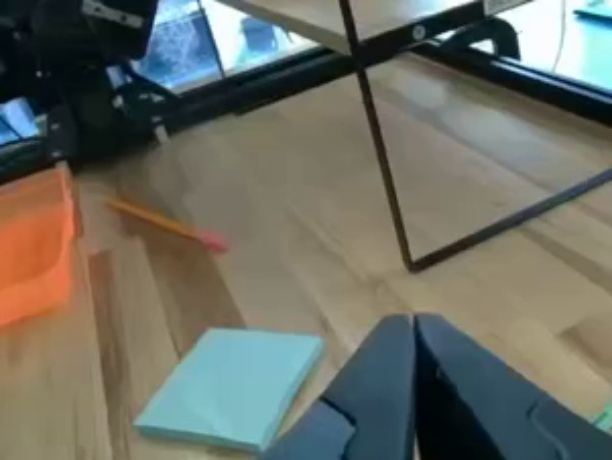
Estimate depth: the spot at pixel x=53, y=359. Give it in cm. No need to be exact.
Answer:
43
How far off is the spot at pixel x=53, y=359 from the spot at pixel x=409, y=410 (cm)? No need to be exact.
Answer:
40
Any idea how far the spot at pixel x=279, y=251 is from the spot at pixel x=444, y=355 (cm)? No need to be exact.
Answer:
39
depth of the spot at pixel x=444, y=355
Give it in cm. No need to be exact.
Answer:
9
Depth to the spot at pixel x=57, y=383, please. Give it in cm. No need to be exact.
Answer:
40
